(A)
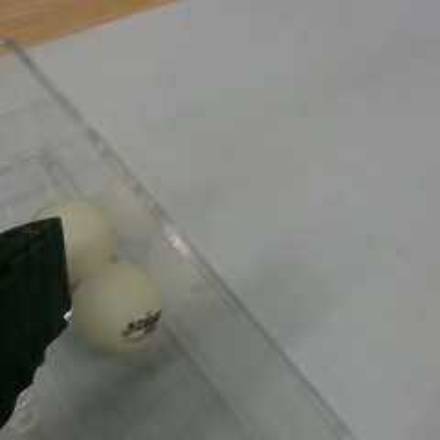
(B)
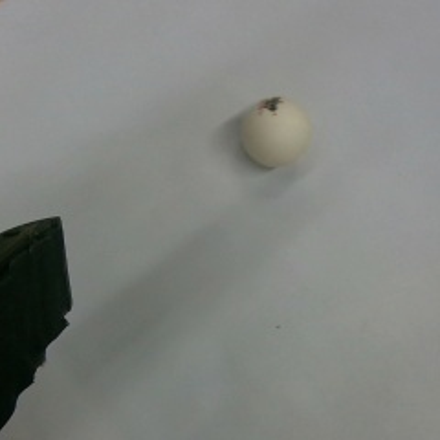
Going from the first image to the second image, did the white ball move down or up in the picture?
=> Up.
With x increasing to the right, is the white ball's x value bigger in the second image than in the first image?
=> Yes.
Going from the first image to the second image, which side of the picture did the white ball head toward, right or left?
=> Right.
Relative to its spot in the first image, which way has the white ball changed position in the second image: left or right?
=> Right.
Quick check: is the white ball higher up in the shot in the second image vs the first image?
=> Yes.
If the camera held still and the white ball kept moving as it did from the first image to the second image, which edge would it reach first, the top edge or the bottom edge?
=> The top edge.
